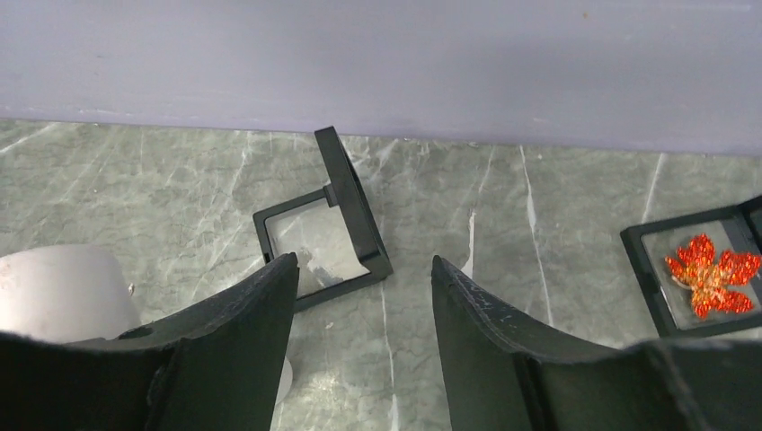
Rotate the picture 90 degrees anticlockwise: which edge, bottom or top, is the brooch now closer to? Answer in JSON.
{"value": "top"}
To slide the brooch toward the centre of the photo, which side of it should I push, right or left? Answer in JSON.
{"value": "right"}
